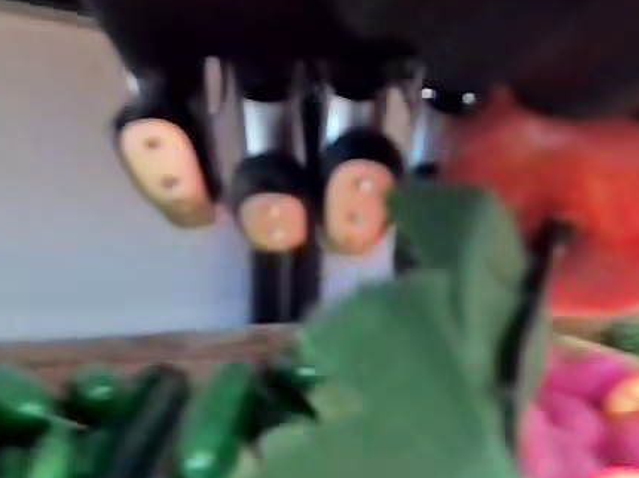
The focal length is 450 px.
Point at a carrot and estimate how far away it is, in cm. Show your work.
Position in the image: (624, 207)
Edge pixels: (566, 314), (603, 120)
Size in pixels = sqrt((603 - 566)**2 + (314 - 120)**2) = 197 px
Real size ~ 3.7 cm
Distance = focal length * real size / size in pixels = 450 * 3.7 / 197 = 8.5 cm
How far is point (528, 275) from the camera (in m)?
0.074
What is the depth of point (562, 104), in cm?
7.5
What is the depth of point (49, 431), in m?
0.085
